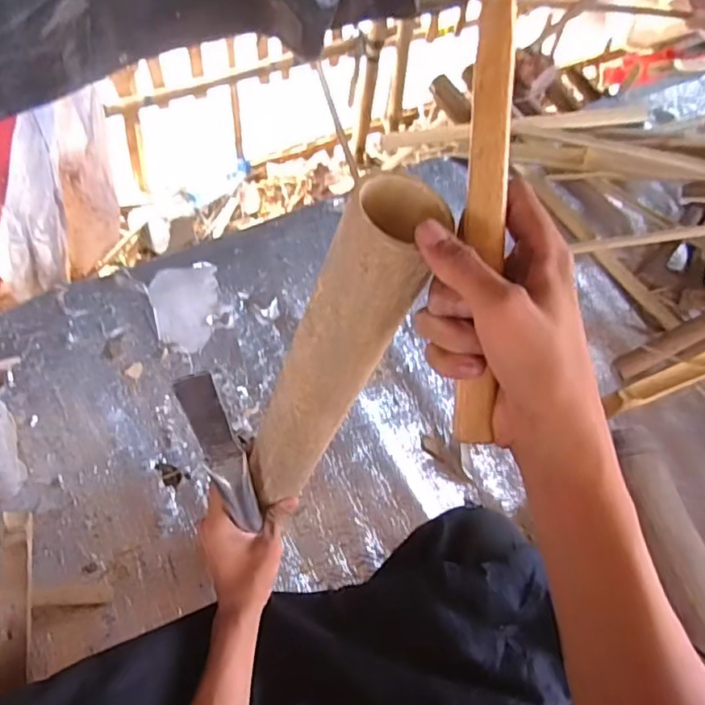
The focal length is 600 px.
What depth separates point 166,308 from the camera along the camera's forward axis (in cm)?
90.6

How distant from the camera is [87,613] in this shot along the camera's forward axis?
639 mm

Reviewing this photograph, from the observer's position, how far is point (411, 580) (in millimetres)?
579

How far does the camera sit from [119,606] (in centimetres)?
65.6

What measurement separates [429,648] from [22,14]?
1066 mm

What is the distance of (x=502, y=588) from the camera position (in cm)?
57.2

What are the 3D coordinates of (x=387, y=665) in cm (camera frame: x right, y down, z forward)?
(3.3, 30.7, 54.0)

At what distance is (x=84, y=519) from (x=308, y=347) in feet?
1.533

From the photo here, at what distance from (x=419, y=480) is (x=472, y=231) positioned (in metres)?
0.520

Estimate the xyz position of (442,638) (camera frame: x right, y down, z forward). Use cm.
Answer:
(8.4, 27.6, 53.9)

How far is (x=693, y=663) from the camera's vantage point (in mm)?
342

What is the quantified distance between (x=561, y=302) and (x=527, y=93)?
1106 millimetres

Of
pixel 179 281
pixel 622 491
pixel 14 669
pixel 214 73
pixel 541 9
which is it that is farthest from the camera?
pixel 541 9

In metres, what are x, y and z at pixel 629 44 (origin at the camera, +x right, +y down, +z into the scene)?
(0.836, -0.912, 2.144)

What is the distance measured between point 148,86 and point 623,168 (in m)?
1.007

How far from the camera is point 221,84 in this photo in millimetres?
1525

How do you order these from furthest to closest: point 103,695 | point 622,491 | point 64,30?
point 64,30 → point 103,695 → point 622,491

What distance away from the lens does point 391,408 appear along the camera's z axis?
2.875 ft

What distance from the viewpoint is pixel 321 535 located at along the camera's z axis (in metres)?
0.758

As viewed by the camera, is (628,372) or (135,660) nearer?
(135,660)

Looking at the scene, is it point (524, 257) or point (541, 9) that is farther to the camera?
point (541, 9)

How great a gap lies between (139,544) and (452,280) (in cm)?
56.7

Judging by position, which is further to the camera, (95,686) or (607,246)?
(607,246)
